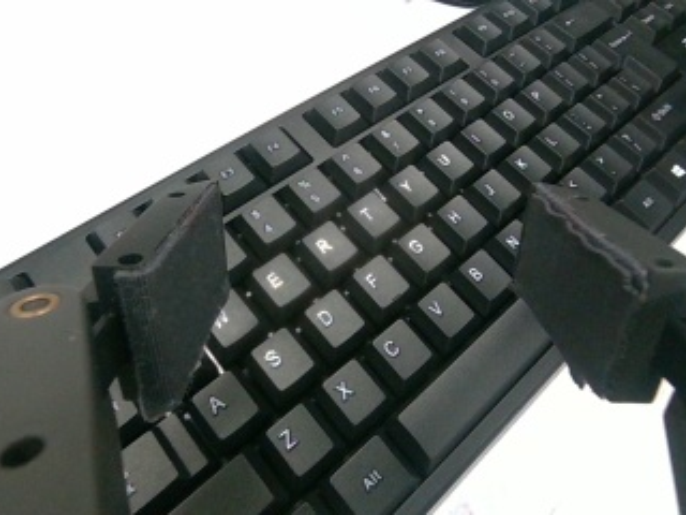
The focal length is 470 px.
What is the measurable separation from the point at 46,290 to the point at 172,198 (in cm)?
3.1

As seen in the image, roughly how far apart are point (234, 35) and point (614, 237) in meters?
0.20

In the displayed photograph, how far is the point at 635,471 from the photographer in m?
0.14

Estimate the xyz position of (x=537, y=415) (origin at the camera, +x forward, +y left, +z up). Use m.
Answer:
(0.149, -0.062, -0.051)

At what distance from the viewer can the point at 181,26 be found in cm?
21.7

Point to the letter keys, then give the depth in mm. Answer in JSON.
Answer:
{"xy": [376, 280], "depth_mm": 142}

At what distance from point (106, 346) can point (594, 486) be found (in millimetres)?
144

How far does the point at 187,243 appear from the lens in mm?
89

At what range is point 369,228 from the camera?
15.0 cm

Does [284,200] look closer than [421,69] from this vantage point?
Yes

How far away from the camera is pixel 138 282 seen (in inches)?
2.87

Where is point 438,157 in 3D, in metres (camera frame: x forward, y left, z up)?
(0.167, -0.034, 0.036)

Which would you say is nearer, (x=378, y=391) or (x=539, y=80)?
(x=378, y=391)

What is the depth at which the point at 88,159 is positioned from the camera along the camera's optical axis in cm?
17.5

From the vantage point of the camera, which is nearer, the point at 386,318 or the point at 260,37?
the point at 386,318

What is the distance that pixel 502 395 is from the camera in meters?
0.14

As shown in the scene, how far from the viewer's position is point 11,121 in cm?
17.9
